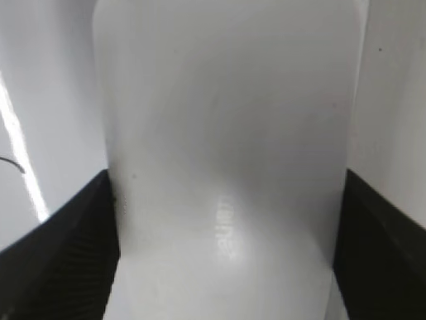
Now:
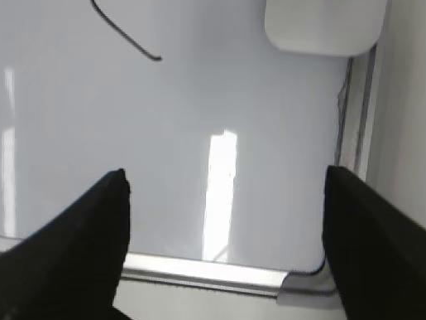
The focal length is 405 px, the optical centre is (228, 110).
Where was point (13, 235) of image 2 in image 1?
out of view
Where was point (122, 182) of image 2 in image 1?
on the gripper
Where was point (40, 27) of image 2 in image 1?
out of view
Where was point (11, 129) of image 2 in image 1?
out of view
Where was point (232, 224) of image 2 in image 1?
out of view
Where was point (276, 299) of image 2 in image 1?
out of view
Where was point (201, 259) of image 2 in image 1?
out of view
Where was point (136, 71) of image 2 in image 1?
hidden
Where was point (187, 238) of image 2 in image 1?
out of view
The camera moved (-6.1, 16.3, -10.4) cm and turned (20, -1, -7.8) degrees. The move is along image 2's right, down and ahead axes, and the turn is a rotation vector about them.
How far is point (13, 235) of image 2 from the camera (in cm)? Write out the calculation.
In image 1: out of view, so can't triangulate
Estimated depth ~ 28.3 cm
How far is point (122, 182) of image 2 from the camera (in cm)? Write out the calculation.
In image 1: it moves with the camera, so can't triangulate
Estimated depth ~ 10.9 cm
